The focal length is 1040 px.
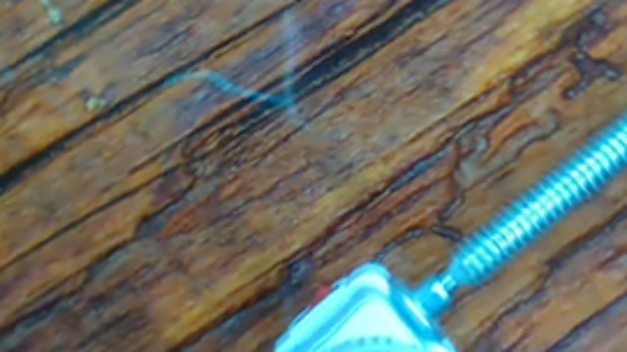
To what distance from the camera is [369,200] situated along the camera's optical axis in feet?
1.091

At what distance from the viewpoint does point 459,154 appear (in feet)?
1.082

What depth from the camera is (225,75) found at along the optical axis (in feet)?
1.089

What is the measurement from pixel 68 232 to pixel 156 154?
37 millimetres

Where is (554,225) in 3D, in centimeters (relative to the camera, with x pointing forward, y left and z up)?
(33.0, -7.7, -1.6)

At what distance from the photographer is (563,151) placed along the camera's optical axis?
0.328 meters

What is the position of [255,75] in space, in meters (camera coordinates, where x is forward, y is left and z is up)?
(0.331, 0.018, 0.032)

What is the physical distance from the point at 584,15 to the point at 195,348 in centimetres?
16.2

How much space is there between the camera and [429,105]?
1.080 feet

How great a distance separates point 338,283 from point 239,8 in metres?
0.092

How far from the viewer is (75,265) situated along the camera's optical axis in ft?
1.112

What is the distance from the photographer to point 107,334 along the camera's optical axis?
0.340 metres

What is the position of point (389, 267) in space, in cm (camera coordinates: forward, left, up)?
(33.3, -2.4, -2.9)

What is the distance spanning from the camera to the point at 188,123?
334 mm

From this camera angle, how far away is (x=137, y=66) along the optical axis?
33.3cm

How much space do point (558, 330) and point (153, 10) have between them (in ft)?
0.536
